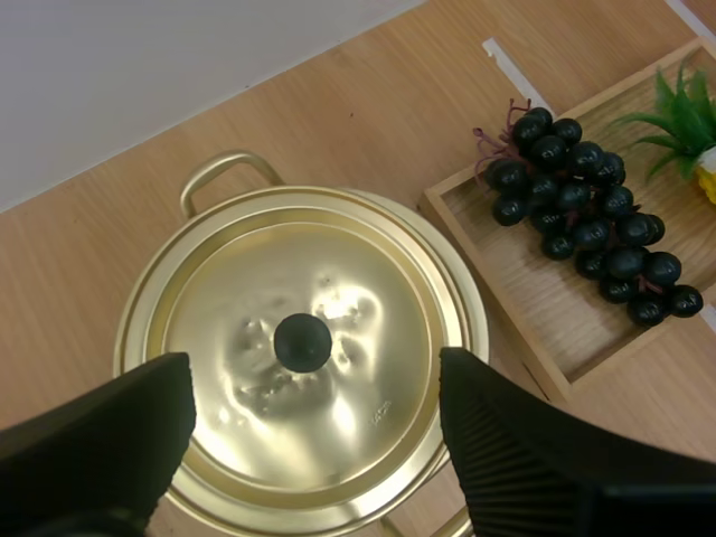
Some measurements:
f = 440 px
* **measured distance the black knob at <303, 340> to the point at <74, 74> (cm):** 20.4
* **point-to-point distance the point at <690, 120>–the point at <209, 402> (cm):** 32.8
* **the black knob at <303, 340> distance from lens (cm):** 18.9
* **camera-to-point at <209, 402> distance (cm):** 20.6
* **straight-line distance the point at <360, 280> to the point at <611, 40> (cm):** 31.1
* **more distant of the point at <545, 502> / the point at <360, 280>:** point at <360, 280>
* **the point at <92, 429> depth (from camera) (cm):** 7.7
* **the point at <611, 40> camera range (cm):** 35.7
